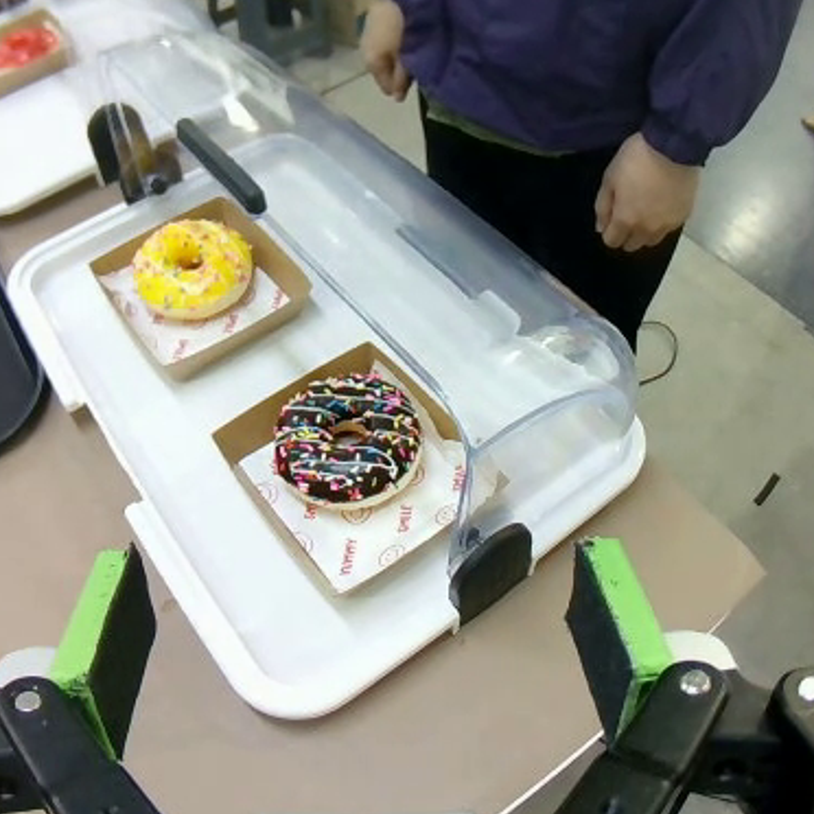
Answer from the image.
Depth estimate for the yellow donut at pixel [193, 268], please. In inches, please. The depth is 24.1 in.
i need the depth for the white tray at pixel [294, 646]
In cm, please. Close to 42.9 cm.
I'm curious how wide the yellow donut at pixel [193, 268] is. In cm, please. It's about 9.3 cm across.
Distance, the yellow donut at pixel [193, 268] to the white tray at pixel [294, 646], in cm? It's about 31.0 cm.
